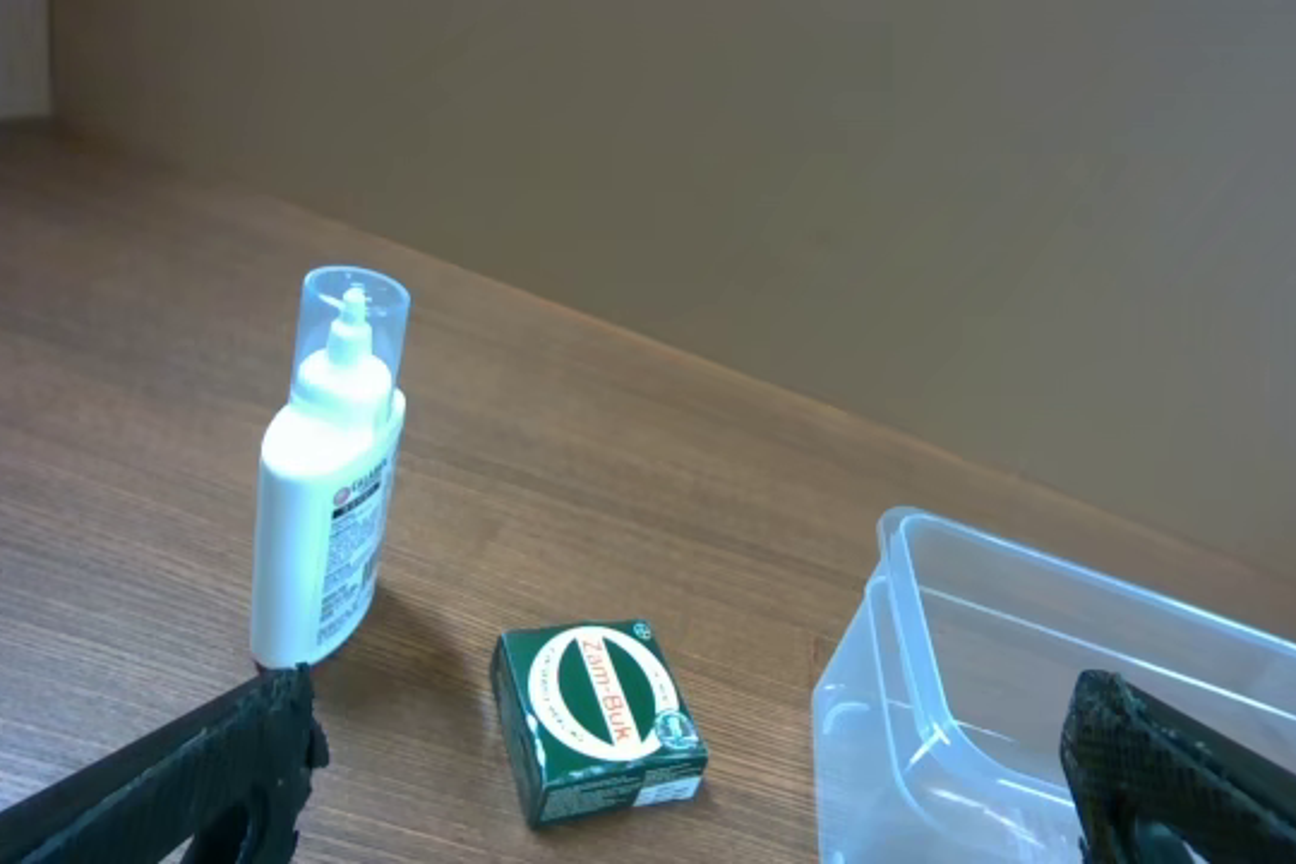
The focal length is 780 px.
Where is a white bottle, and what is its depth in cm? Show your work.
Position in the image: (334, 433)
Edges: (262, 459), (392, 480)
Span in the image = sqrt((392 - 262)**2 + (480 - 459)**2) = 132 px
Physical span ~ 4.2 cm
Depth = focal length * physical span / span in the image = 780 * 4.2 / 132 = 24.8 cm
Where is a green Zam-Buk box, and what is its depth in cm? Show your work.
Position in the image: (606, 747)
Edges: (582, 626), (616, 807)
Span in the image = sqrt((616 - 582)**2 + (807 - 626)**2) = 184 px
Physical span ~ 6.5 cm
Depth = focal length * physical span / span in the image = 780 * 6.5 / 184 = 27.6 cm
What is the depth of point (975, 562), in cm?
30.4
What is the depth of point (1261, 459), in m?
0.619
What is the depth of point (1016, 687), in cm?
34.8
